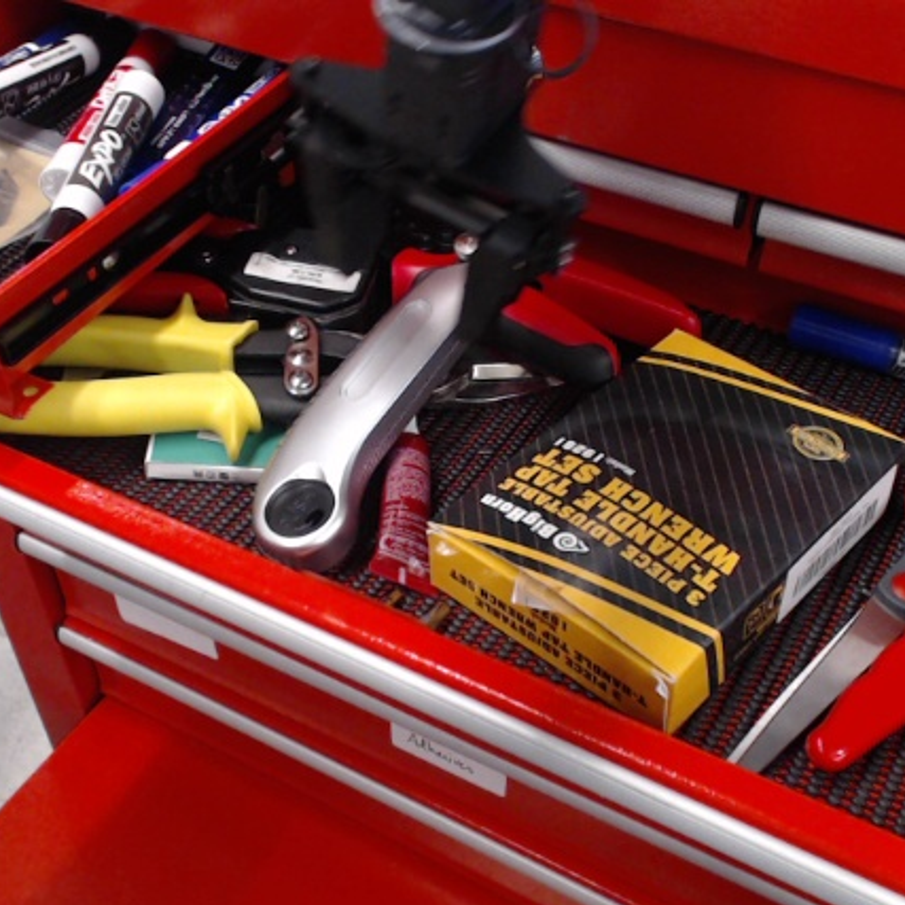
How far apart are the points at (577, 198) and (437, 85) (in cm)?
5.2
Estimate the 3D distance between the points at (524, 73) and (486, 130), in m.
0.022
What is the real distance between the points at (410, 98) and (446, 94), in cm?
1.4
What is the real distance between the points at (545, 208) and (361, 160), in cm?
6.8
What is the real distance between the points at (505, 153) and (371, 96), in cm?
4.5
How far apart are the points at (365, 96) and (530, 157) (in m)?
0.054
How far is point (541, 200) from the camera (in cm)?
37.7
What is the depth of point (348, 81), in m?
0.394
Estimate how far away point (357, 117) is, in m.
0.387
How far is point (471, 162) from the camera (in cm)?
38.2
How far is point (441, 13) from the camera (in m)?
0.339
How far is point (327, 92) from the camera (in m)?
0.391
